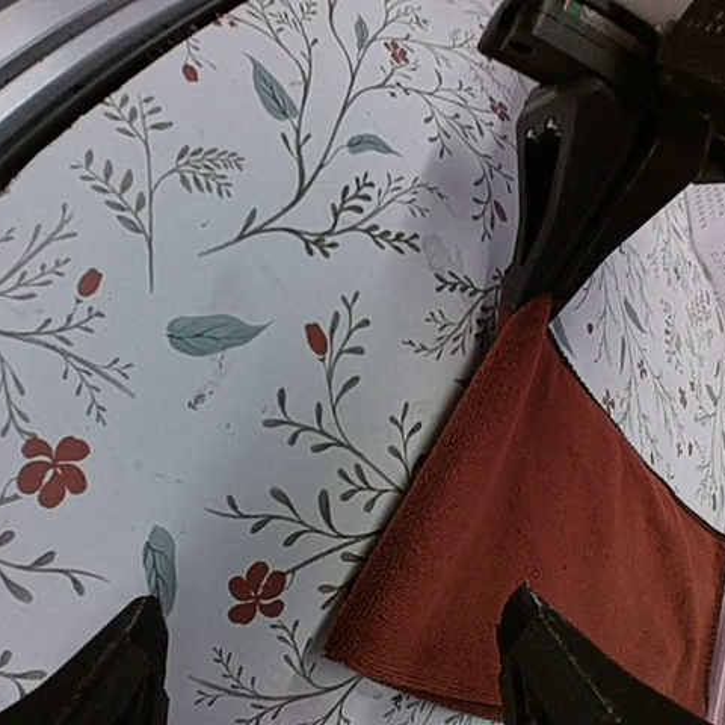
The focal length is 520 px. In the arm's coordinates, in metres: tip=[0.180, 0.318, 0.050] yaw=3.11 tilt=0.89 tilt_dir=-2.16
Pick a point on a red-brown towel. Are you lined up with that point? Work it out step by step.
Red-brown towel: at (533, 494)
Going straight down, the gripper lands at: (247, 592)
Error right in the picture ~ 0.112 m
Error up in the picture ~ 0.024 m
Picture right, in the arm's axes = (cos(yaw), sin(yaw)) = (cos(3.11), sin(3.11)) = (-1.000, 0.032)
Picture up, in the arm's axes = (-sin(yaw), cos(yaw)) = (-0.032, -1.000)
Move = error right * picture right + error up * picture up = 0.112 * (-1.000, 0.032) + 0.024 * (-0.032, -1.000) = (-0.113, -0.020) m
Target = tip + move = (0.180, 0.318) + (-0.113, -0.020) = (0.067, 0.298) m
Distance to move = sqrt((-0.113)**2 + (-0.020)**2) = 0.115 m
Lined up (within 0.02 m)? 0.115 >= 0.02, so no
